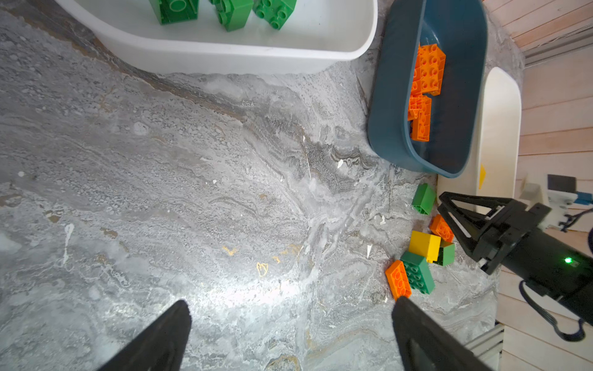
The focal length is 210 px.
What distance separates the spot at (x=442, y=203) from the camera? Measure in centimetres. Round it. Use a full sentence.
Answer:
Along the camera's viewing axis, the spot at (x=442, y=203) is 32 cm out.
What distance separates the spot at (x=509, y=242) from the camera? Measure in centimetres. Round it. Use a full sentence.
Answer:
Along the camera's viewing axis, the spot at (x=509, y=242) is 24 cm out.
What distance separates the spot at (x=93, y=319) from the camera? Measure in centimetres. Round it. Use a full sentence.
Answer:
Along the camera's viewing axis, the spot at (x=93, y=319) is 16 cm out.
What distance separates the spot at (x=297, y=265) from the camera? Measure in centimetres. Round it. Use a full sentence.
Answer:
Along the camera's viewing axis, the spot at (x=297, y=265) is 25 cm out.
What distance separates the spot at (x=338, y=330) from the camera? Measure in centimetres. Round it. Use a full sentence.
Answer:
Along the camera's viewing axis, the spot at (x=338, y=330) is 29 cm out.
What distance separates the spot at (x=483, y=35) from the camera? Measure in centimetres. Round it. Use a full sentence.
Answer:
Along the camera's viewing axis, the spot at (x=483, y=35) is 31 cm out.
